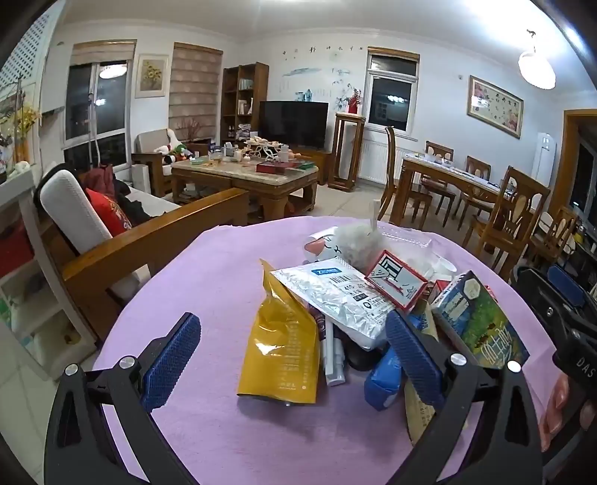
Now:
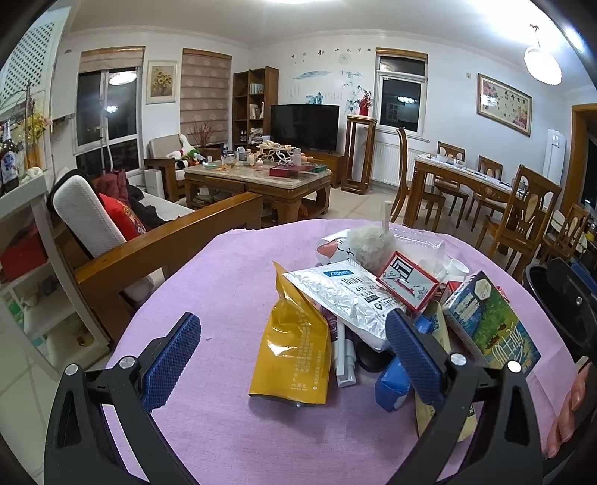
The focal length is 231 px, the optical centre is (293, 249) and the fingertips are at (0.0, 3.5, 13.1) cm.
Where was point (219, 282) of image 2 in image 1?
[205, 280]
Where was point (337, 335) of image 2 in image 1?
[326, 334]
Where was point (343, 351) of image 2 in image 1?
[331, 350]
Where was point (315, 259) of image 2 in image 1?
[302, 257]
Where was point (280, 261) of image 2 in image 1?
[267, 259]
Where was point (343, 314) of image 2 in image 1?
[331, 313]
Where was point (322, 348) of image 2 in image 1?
[310, 347]
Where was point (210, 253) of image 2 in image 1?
[196, 250]
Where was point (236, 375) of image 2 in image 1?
[223, 374]
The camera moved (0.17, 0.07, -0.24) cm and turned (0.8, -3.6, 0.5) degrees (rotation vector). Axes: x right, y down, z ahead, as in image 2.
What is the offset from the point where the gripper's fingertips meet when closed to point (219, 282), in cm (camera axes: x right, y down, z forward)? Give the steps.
Same point in image 1: (205, 280)
Lens distortion: small
Corrected for the turn = (205, 280) rotated by (-0.8, 3.6, -0.5) degrees = (221, 283)
Disparity in x = 221 − 219 = 2 px, too small to triangulate
Estimated depth ≈ 27.6 cm
Right of the camera ≈ -9.3 cm
Down from the camera ≈ 4.2 cm
Offset = (right, down, depth) − fingertips = (-9.3, 4.2, 27.6) − (0.0, 3.5, 13.1) = (-9.3, 0.7, 14.5) cm
Is that point where the fingertips would close? no
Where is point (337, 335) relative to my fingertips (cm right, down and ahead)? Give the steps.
Same point in image 1: (326, 334)
Lens distortion: small
Corrected for the turn = (326, 334) rotated by (-0.8, 3.6, -0.5) degrees = (342, 338)
Disparity in x = 342 − 337 = 5 px, too small to triangulate
Estimated depth ≈ 15.8 cm
Right of the camera ≈ 3.2 cm
Down from the camera ≈ 6.3 cm
Offset = (right, down, depth) − fingertips = (3.2, 6.3, 15.8) − (0.0, 3.5, 13.1) = (3.2, 2.8, 2.7) cm
Is that point where the fingertips would close? no
